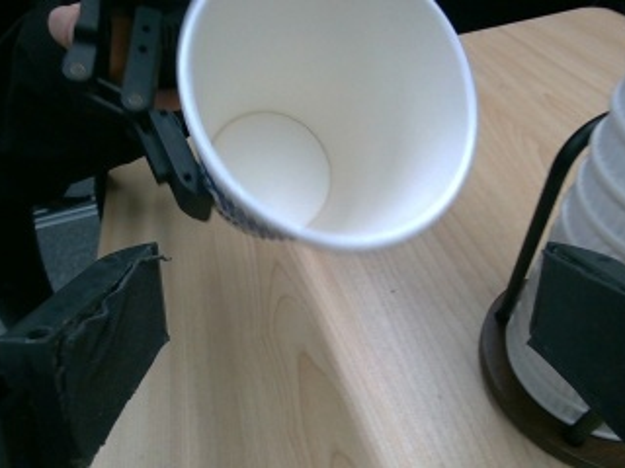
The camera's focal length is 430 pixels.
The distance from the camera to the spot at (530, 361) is 194mm.
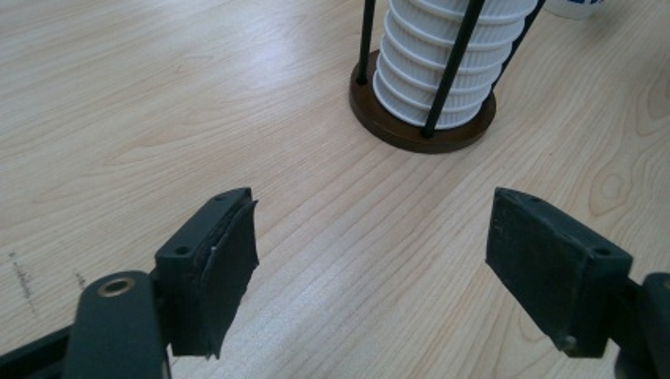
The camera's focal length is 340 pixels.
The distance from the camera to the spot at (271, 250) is 185mm.
